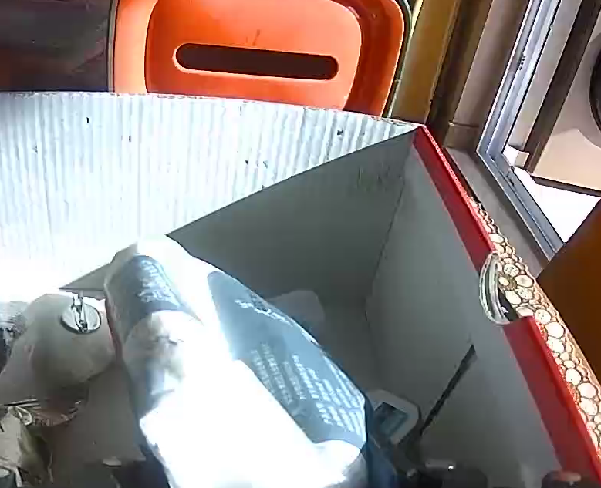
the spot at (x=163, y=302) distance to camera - 12cm
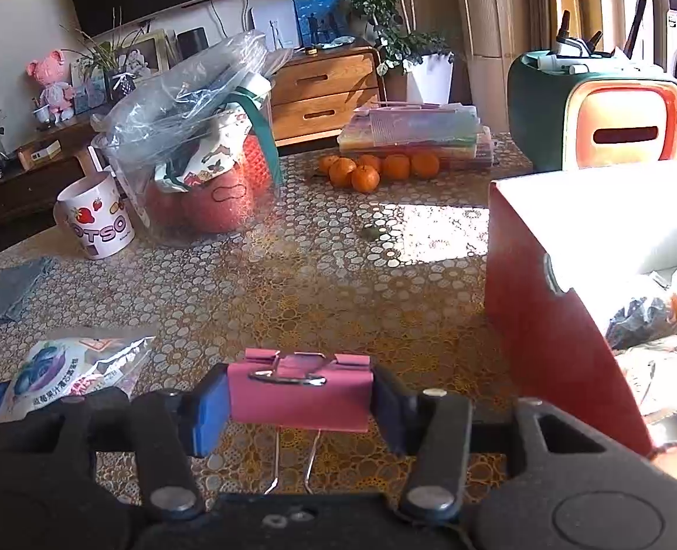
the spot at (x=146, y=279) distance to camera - 44cm
